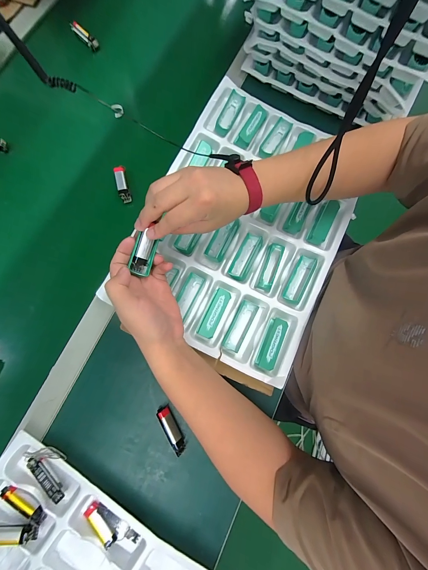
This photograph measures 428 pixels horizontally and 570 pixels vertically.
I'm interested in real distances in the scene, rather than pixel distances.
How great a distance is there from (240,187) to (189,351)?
21.5cm

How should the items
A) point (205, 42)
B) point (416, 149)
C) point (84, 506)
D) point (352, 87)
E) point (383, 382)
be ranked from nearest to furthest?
1. point (383, 382)
2. point (416, 149)
3. point (84, 506)
4. point (352, 87)
5. point (205, 42)

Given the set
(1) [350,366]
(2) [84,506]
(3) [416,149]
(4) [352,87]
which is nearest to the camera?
(1) [350,366]

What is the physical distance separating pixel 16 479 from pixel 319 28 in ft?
2.640

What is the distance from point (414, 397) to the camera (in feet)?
0.607

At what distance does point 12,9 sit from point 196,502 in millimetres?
1003

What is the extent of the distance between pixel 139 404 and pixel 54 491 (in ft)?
0.485

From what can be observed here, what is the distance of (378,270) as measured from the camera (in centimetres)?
29.5

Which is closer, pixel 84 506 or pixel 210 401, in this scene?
pixel 210 401

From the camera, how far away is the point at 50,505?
1.101 ft

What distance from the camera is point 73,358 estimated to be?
37.6cm

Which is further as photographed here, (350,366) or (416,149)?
(416,149)

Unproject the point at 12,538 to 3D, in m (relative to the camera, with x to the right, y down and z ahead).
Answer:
(-0.258, 0.324, 0.314)

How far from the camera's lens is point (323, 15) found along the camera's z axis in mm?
386

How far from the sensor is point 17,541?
313 millimetres

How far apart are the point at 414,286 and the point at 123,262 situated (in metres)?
0.321

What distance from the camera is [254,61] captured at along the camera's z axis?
1.584 feet

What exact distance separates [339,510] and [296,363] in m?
0.197

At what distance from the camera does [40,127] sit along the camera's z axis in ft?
1.554

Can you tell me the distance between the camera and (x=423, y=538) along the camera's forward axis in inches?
6.10

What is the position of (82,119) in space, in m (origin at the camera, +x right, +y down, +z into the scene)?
(-0.257, -0.324, 0.480)

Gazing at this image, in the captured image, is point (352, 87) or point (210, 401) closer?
point (210, 401)

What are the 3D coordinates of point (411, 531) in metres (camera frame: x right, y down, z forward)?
(0.130, 0.162, 0.162)
